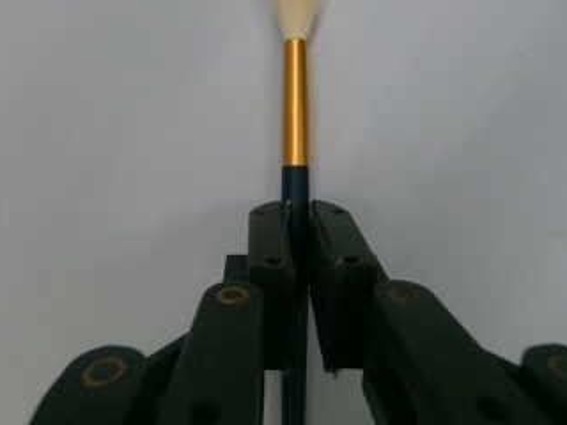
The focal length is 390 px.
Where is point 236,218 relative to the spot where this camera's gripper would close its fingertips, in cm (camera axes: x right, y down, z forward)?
(-1.6, -0.6, -0.2)

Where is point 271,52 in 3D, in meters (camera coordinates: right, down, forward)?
(-0.004, -0.047, 0.113)

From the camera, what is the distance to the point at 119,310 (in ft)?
0.360

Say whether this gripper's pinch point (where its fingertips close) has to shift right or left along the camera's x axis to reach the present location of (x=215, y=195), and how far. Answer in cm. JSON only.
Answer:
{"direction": "left", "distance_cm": 2.2}

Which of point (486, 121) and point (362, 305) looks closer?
point (362, 305)

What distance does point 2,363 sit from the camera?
0.355 ft

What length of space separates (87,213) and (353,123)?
0.083 meters

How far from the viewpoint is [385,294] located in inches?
2.72

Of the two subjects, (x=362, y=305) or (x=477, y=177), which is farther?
(x=477, y=177)

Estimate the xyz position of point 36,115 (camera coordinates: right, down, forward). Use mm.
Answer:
(-74, -29, 110)

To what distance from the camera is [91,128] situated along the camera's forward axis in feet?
0.363

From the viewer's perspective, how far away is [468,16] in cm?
11.5

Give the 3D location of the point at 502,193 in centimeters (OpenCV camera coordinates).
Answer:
(6.3, -0.5, 11.5)

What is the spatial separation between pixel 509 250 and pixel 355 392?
60 mm

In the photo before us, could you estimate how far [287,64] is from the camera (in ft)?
0.362

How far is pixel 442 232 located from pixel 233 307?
0.240 ft

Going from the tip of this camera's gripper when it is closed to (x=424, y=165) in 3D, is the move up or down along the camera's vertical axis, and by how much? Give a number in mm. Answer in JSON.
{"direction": "up", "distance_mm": 21}

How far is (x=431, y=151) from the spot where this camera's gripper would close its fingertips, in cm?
4.8

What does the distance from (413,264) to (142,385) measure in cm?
8.3

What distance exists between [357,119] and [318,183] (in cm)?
2.2

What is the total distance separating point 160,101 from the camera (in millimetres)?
112

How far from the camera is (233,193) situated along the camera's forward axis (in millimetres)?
112

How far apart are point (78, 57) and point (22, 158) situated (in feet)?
0.114

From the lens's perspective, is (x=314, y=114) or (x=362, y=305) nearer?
(x=362, y=305)

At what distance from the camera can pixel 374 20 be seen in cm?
11.4
